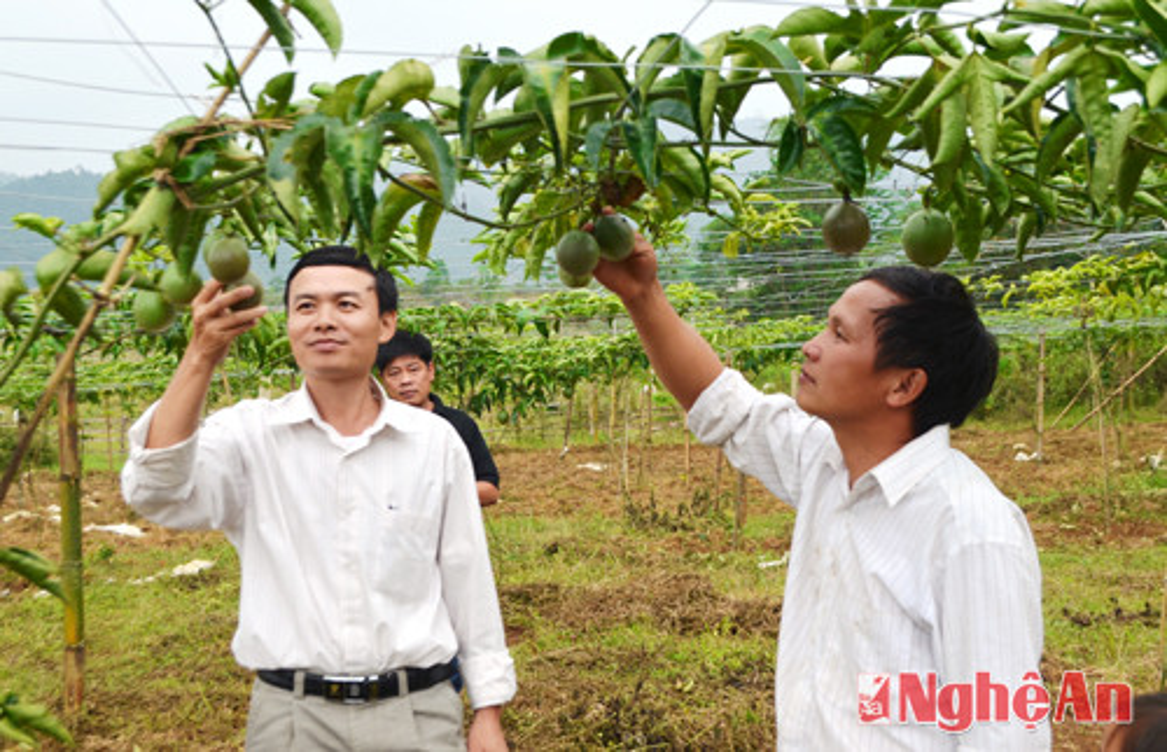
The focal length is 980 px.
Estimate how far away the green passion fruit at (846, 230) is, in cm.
135.5
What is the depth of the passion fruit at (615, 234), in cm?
135.3
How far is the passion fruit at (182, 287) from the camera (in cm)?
115.7
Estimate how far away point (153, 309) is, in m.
1.167
